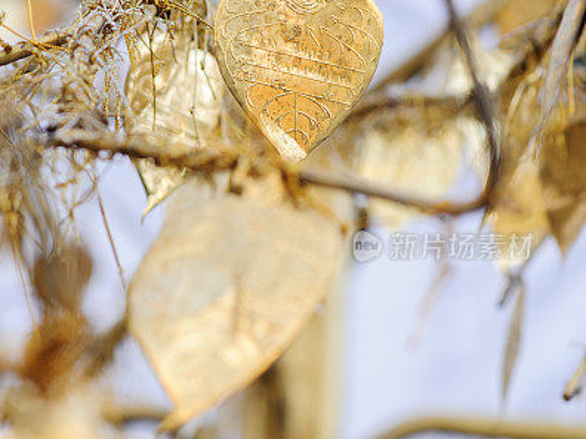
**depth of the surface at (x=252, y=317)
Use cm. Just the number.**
49.8

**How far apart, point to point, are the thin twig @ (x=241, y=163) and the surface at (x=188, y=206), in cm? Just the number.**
2.1

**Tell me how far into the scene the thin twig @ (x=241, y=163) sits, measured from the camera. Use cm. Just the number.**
52.3

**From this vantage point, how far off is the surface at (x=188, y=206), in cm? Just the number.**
52.3

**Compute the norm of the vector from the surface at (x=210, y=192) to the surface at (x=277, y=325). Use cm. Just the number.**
5.0

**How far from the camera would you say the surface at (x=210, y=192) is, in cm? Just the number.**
52.2

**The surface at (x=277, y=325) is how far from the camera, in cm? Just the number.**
49.8

